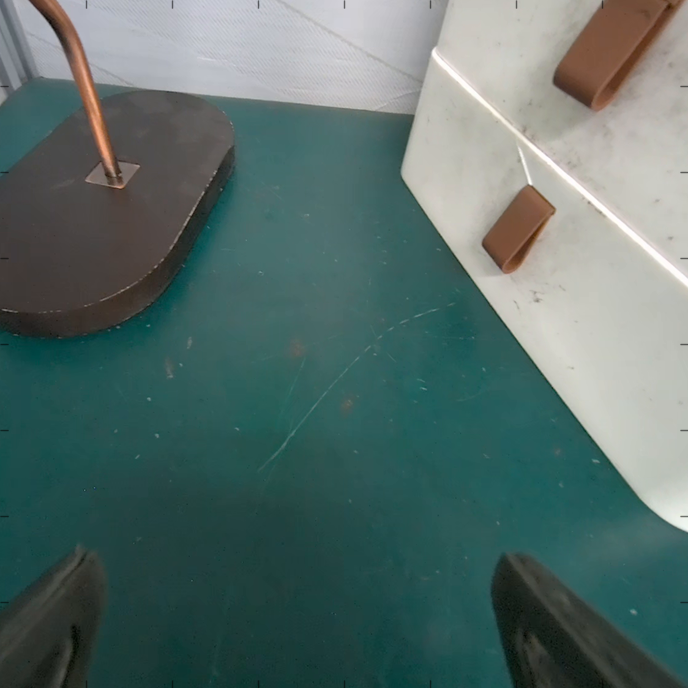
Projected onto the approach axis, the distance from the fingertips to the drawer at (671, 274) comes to 75mm.
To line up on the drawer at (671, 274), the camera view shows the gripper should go up.
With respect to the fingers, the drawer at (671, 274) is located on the right.
